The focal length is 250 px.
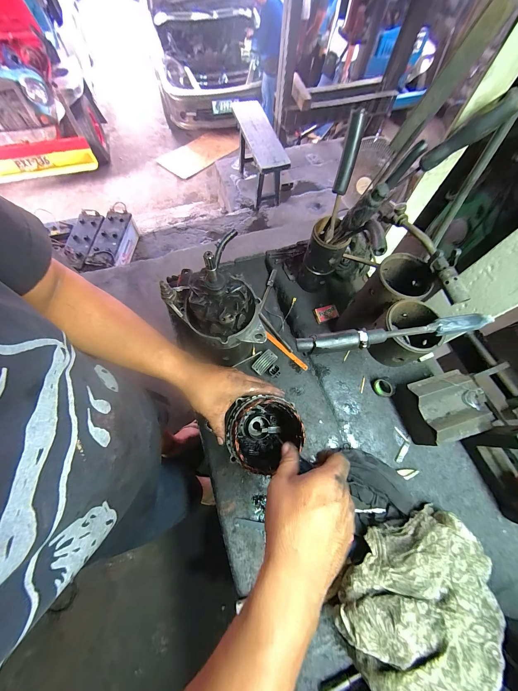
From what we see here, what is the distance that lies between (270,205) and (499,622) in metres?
2.577

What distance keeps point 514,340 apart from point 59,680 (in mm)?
2351

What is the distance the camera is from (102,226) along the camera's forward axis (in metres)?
1.796

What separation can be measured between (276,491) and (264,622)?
0.093 meters

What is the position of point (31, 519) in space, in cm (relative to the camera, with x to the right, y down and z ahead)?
(-18.6, 14.2, 20.0)

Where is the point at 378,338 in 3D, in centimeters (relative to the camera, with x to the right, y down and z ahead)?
(17.1, -1.0, 35.0)

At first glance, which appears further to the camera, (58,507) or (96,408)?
(96,408)

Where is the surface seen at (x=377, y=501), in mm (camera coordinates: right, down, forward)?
(211, 277, 436)

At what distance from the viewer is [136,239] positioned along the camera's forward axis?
77.83 inches

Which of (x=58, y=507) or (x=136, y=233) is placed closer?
(x=58, y=507)

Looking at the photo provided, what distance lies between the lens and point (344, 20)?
162.2cm

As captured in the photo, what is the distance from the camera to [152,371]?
401 mm

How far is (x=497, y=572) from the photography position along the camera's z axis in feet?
1.480

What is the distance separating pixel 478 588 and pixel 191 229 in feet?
7.994

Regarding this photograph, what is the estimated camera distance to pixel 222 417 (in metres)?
0.417

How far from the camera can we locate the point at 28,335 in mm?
230

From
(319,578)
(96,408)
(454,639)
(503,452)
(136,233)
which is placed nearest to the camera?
(319,578)

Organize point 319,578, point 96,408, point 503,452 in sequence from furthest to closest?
point 503,452 → point 96,408 → point 319,578

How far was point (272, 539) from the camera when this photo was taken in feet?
0.739

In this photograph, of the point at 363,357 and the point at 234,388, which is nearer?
the point at 234,388

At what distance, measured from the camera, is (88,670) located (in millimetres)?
1008

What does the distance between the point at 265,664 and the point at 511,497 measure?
0.537 meters

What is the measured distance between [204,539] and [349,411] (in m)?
1.050
